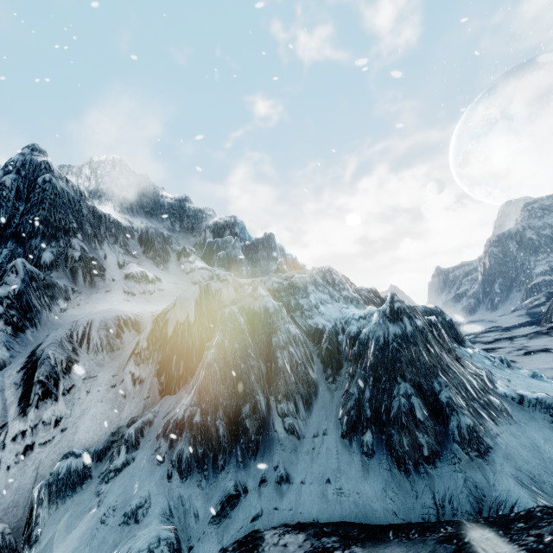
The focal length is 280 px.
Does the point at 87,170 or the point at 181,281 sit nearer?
the point at 181,281

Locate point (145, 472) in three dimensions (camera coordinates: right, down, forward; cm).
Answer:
(-232, 347, 490)

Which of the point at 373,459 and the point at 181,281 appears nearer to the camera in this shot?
the point at 373,459

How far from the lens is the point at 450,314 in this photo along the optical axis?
3108 inches

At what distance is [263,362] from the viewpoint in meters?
6.32

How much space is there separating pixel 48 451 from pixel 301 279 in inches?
285

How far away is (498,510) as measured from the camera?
129 inches

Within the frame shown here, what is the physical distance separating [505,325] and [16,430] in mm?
60594

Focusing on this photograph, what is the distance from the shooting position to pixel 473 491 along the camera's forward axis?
3.58m

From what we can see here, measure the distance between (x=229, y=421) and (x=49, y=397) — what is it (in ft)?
14.0

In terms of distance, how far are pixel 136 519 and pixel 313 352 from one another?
438cm

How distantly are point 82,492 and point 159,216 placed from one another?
31.6 meters

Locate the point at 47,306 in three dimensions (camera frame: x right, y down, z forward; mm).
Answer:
(-8822, 1146, 10633)

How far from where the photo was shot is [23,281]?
995 centimetres

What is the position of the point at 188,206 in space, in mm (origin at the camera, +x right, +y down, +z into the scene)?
(-11012, -8734, 34719)

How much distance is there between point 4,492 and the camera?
489 cm

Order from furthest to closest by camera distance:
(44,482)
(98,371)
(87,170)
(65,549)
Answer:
1. (87,170)
2. (98,371)
3. (44,482)
4. (65,549)

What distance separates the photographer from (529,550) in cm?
188

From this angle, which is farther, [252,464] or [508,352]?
[508,352]

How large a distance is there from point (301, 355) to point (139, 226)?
1040 inches

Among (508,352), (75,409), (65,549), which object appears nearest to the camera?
(65,549)

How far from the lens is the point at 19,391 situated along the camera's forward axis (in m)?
6.18

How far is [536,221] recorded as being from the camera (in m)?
70.6
